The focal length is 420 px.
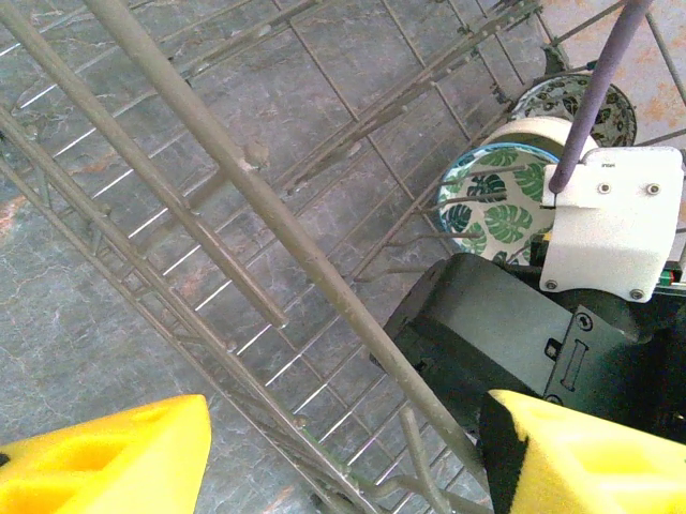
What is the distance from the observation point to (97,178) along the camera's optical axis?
0.908ft

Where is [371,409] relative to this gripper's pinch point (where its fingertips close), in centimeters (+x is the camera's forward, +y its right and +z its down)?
(26.6, 2.7, 9.5)

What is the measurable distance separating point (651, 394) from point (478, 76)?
0.446m

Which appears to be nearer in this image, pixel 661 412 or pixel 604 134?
pixel 661 412

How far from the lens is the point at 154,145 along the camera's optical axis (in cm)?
29.9

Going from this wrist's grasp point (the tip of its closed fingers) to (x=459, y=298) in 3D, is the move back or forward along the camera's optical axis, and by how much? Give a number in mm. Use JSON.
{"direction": "forward", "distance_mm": 56}

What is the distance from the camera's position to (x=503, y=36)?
54.4 cm

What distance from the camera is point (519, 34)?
56.5cm

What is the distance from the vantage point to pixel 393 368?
117mm

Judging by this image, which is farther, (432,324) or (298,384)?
(298,384)

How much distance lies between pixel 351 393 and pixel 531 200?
9.59 inches

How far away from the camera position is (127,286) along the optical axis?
27.5cm

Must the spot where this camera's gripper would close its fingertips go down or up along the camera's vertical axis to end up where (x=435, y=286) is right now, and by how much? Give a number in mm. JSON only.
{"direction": "up", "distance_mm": 24}

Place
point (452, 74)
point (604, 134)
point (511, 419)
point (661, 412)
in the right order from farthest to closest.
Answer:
point (452, 74) > point (604, 134) > point (661, 412) > point (511, 419)

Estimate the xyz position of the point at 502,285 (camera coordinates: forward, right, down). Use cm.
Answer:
(15.4, 6.0, 1.0)

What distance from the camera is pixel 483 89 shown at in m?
0.506

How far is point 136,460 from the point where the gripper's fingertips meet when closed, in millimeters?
43

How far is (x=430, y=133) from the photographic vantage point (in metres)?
0.445

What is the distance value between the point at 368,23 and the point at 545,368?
39.4 cm

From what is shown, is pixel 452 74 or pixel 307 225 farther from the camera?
pixel 452 74

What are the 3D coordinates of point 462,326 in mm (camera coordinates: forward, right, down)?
(146, 43, 24)

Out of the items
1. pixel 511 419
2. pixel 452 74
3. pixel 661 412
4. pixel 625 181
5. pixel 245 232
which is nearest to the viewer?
pixel 511 419

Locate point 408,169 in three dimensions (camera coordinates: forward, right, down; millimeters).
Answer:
(422, 71, -88)

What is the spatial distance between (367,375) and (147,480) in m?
0.307

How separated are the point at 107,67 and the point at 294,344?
9.44 inches

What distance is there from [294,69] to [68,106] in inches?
7.14

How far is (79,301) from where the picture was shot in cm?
26.2
